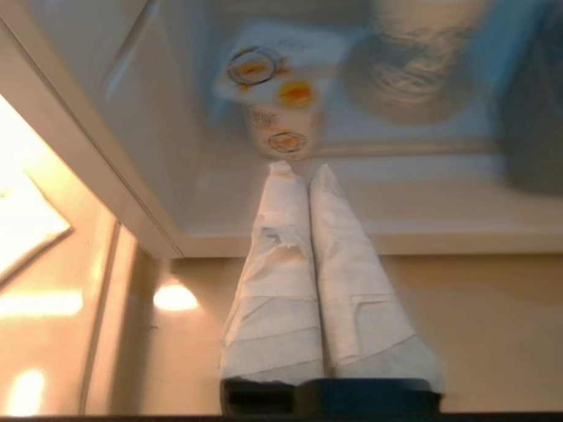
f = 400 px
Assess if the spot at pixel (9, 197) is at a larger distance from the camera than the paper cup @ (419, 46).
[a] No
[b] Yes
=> [b]
